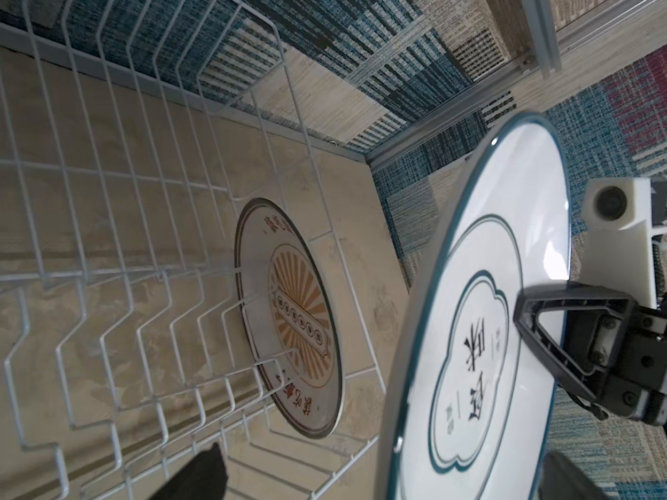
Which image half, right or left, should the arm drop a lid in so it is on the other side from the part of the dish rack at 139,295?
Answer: Right.
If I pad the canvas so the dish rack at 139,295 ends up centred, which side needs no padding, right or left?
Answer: Right.
